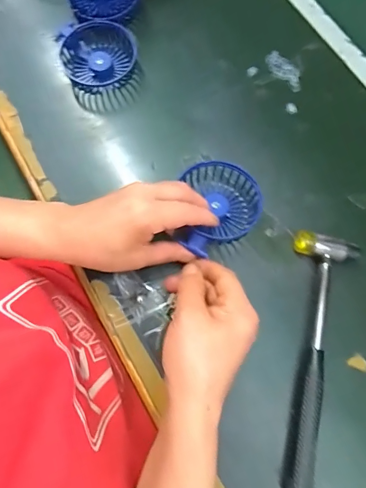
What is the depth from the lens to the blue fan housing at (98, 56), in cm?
45.2
